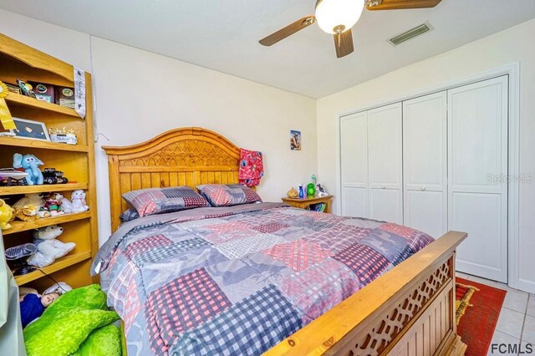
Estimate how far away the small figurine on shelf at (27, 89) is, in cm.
163.2
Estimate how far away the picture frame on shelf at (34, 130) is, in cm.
165.4
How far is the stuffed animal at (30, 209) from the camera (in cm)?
158.5
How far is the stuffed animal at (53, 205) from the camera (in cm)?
173.9
